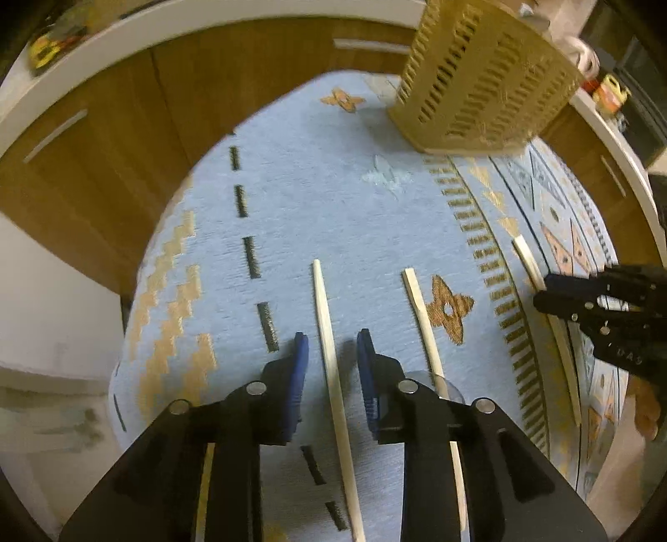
How much farther from the viewer is the spot at (x=470, y=301) than the single pale chopstick at (x=329, y=355)? Give it in millimetres. If something is missing from the image, reply n/a.
21

